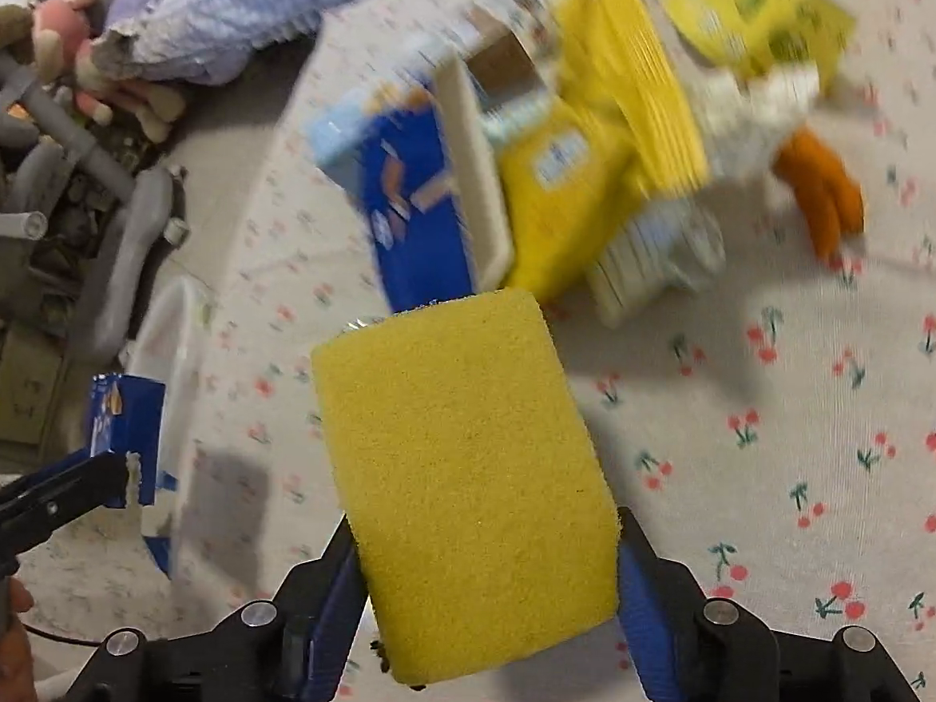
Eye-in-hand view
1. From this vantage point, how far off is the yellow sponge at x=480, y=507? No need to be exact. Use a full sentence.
From where the picture was taken, the yellow sponge at x=480, y=507 is about 104 mm away.
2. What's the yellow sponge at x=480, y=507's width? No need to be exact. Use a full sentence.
Width-wise, the yellow sponge at x=480, y=507 comes in at 57 mm.
